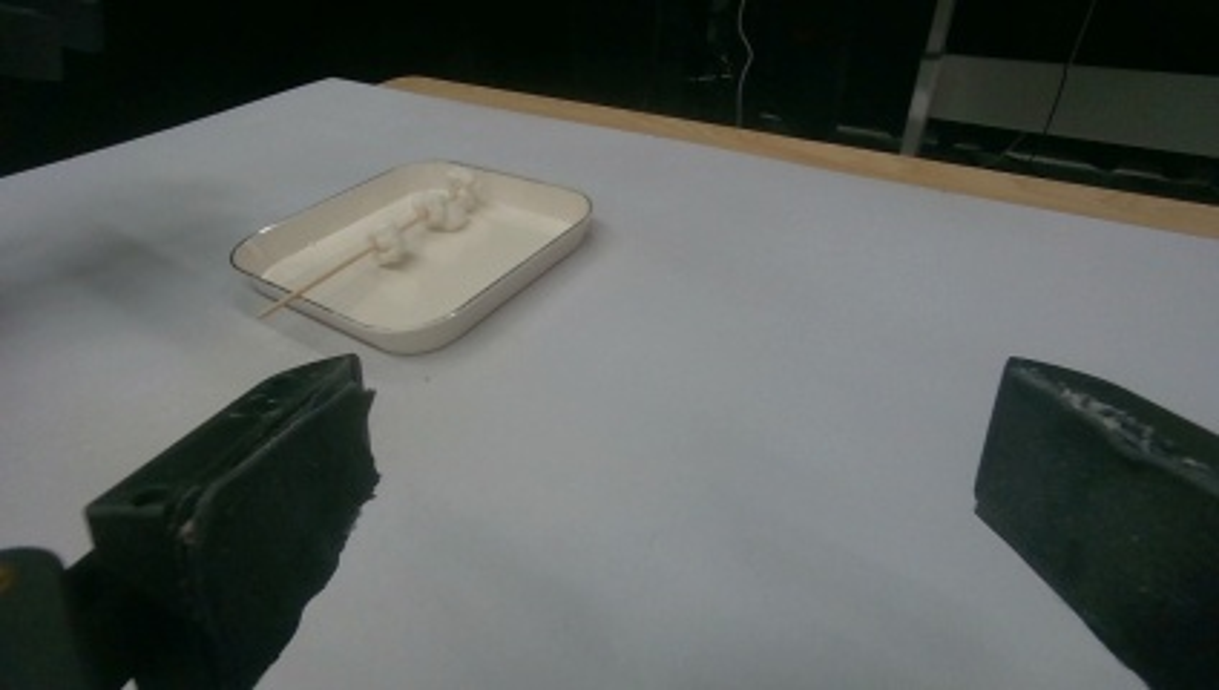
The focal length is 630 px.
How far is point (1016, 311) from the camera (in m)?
0.279
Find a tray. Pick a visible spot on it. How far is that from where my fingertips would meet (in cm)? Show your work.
Where the fingertips would meet: at (657, 392), depth ≈ 11.2 cm
Tray: at (418, 340), depth ≈ 26.5 cm
Ahead = object depth − fingertip depth = 26.5 − 11.2 = 15.3 cm
Right of the fingertips ≈ -8.9 cm
Down from the fingertips ≈ -1.1 cm
Straight-line distance = √(ahead² + right² + down²) = √(15.3² + (-8.9)² + (-1.1)²) = 17.7 cm
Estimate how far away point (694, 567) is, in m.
0.189
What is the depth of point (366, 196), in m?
0.378
